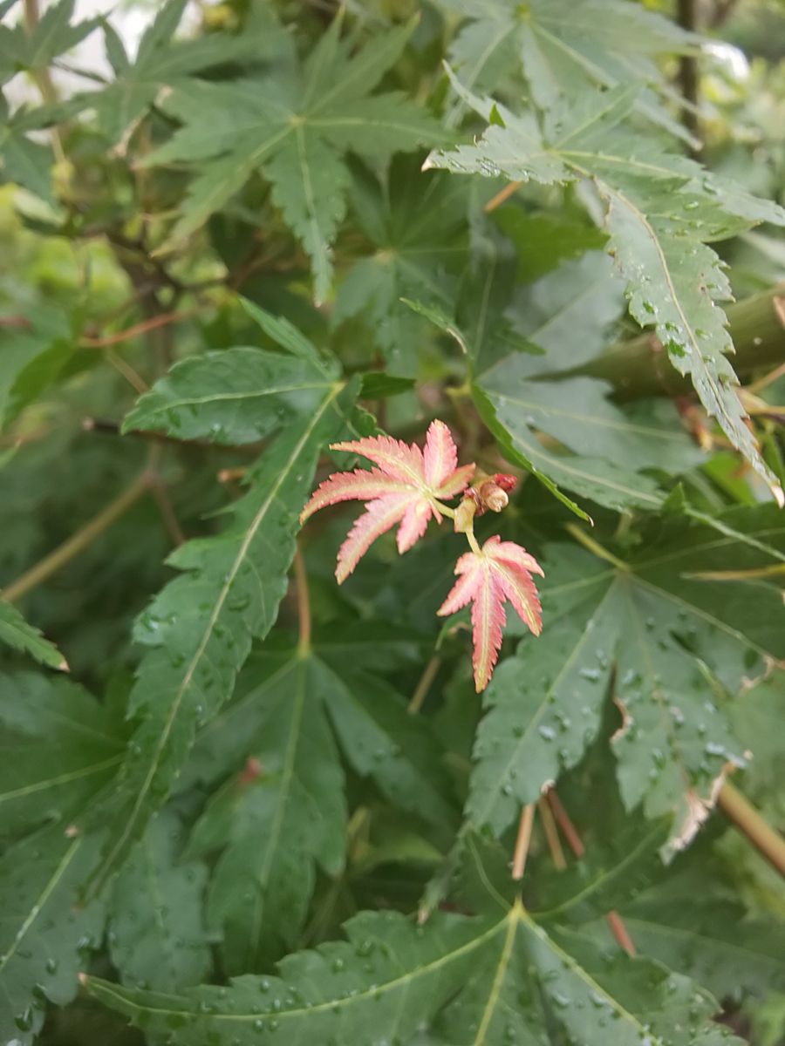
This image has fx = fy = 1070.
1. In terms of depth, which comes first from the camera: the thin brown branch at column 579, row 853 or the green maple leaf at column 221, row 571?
The green maple leaf.
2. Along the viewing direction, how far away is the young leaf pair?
Around 13.0 cm.
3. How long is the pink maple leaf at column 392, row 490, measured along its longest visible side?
2.1 cm end to end.
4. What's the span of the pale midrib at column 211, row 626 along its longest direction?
8.1 cm, roughly.
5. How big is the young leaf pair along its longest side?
3.3 cm end to end.
